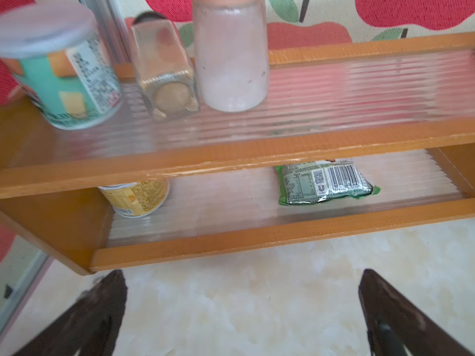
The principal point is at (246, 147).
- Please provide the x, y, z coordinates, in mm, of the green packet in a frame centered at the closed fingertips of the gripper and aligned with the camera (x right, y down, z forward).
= [92, -9, 200]
